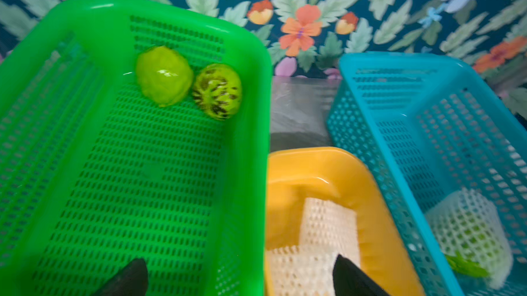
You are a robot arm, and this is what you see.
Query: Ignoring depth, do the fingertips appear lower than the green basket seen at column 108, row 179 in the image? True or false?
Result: true
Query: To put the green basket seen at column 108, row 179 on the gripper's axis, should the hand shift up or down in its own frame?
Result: down
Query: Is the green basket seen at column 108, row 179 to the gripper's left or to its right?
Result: left
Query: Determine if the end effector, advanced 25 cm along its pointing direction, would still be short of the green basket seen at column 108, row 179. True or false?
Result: false
